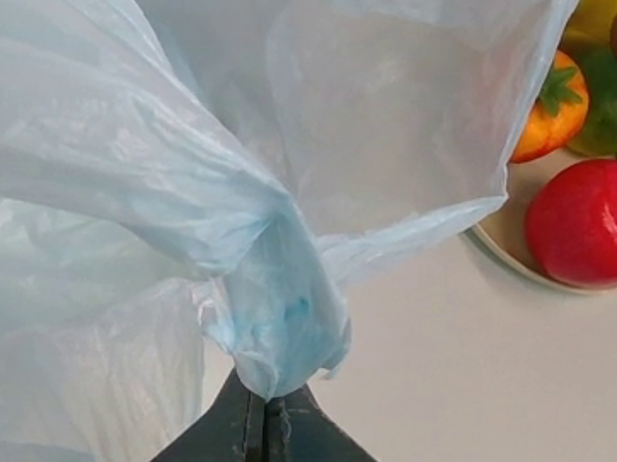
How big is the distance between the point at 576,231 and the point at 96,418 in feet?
0.942

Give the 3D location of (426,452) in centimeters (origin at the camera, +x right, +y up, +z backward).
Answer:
(6.7, -12.6, -37.8)

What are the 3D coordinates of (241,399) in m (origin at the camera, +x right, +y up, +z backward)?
(-0.012, -0.029, -0.115)

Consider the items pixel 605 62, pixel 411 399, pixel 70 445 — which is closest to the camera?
pixel 70 445

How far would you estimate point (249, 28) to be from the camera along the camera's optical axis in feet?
1.319

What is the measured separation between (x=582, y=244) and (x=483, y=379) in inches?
3.83

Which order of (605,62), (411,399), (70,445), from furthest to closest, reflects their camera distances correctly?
(605,62)
(411,399)
(70,445)

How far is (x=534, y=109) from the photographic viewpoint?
40.6cm

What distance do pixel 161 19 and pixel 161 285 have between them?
0.164 m

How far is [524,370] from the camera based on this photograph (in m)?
0.421

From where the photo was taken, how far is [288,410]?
11.0 cm

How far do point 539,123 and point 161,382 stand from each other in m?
0.262

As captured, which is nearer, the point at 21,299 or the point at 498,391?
the point at 21,299

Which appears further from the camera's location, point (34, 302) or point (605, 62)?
point (605, 62)

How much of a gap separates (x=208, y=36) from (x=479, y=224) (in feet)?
0.664

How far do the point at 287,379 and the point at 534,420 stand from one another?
1.095 ft

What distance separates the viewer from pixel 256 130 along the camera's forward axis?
1.308 ft

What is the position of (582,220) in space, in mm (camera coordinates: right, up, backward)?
(156, 6, -397)

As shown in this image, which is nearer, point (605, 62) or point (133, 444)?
point (133, 444)

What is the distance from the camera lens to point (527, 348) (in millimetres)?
427

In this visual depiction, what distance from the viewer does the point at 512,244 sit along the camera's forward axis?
0.441 metres

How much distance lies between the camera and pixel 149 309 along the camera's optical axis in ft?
1.128

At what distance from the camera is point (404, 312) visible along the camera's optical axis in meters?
0.403
